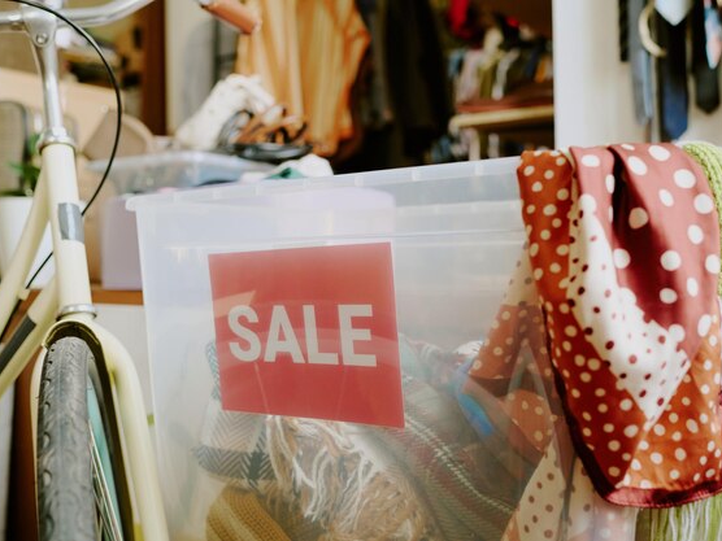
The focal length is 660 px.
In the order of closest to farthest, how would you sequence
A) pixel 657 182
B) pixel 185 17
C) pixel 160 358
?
pixel 657 182 → pixel 160 358 → pixel 185 17

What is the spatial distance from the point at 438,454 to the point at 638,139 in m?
0.89

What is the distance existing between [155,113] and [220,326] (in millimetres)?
2107

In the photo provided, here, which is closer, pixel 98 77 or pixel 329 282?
pixel 329 282

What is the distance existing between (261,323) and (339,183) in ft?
0.49

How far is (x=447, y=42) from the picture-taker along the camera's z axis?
2.16 metres

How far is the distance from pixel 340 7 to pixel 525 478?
1.82 metres

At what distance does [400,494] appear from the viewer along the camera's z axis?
0.55 m

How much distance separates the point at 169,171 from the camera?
1.31 meters

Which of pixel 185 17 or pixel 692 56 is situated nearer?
pixel 692 56

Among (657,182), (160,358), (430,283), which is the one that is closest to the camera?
(657,182)

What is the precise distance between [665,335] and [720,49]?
901 mm

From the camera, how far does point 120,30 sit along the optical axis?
269cm

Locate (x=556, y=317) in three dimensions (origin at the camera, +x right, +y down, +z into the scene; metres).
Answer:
(0.13, 0.03, 0.45)

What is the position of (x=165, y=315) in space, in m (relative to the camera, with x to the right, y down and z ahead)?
(-0.21, 0.05, 0.70)

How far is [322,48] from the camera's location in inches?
81.0

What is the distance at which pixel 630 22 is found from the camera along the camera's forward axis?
116 cm

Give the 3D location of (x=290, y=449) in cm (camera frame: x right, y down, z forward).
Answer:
(-6, 16, 60)

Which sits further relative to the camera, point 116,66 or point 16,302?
point 116,66

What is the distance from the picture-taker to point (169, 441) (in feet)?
2.33

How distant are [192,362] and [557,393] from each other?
38cm

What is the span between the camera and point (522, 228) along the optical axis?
0.50 metres

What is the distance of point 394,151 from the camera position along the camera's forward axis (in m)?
2.06
